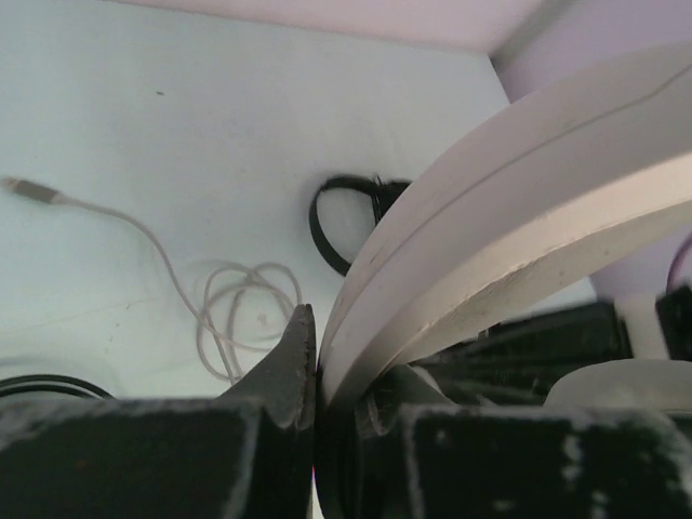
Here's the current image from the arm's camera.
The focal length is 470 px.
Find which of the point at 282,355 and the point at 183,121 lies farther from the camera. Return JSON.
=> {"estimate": "point at 183,121"}
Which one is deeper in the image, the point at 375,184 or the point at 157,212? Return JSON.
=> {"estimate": "point at 375,184"}
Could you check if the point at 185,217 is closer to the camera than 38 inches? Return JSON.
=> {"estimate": true}
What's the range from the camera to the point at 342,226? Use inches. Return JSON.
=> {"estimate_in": 24.2}
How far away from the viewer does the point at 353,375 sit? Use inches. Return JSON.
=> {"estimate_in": 3.3}
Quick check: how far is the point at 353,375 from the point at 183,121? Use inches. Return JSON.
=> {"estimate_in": 21.7}
